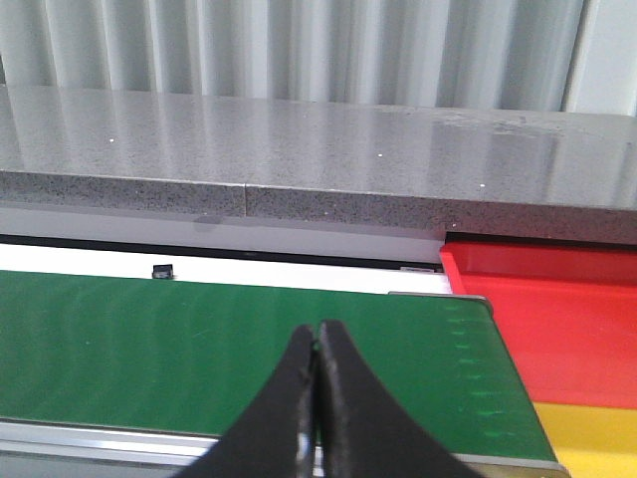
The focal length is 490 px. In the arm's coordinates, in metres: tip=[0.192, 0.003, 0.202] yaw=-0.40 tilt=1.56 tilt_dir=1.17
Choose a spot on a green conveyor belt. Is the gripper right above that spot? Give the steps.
Green conveyor belt: at (144, 354)
Spot straight below the gripper: below the picture
Gap right in the picture ≈ -0.113 m
Gap up in the picture ≈ 0.163 m
Picture right, in the arm's axes = (cos(yaw), sin(yaw)) = (cos(-0.40), sin(-0.40)) = (0.921, -0.389)
Picture up, in the arm's axes = (-sin(yaw), cos(yaw)) = (0.389, 0.921)
Move = gap right × picture right + gap up × picture up = -0.113 × (0.921, -0.389) + 0.163 × (0.389, 0.921) = (-0.041, 0.194) m
New position = tip + move = (0.192, 0.003) + (-0.041, 0.194) = (0.151, 0.197) m
Length of the move = √((-0.041)² + 0.194²) = 0.198 m
Lined up (within 0.02 m)? 0.198 ≥ 0.02, so no
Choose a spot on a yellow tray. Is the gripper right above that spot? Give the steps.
Yellow tray: at (593, 438)
Spot straight below the gripper: below the picture
Gap right in the picture ≈ 0.181 m
Gap up in the picture ≈ 0.165 m
Picture right, in the arm's axes = (cos(yaw), sin(yaw)) = (cos(-0.40), sin(-0.40)) = (0.921, -0.389)
Picture up, in the arm's axes = (-sin(yaw), cos(yaw)) = (0.389, 0.921)
Move = gap right × picture right + gap up × picture up = 0.181 × (0.921, -0.389) + 0.165 × (0.389, 0.921) = (0.231, 0.082) m
New position = tip + move = (0.192, 0.003) + (0.231, 0.082) = (0.423, 0.085) m
Length of the move = √(0.231² + 0.082²) = 0.245 m
Lined up (within 0.02 m)? 0.245 ≥ 0.02, so no
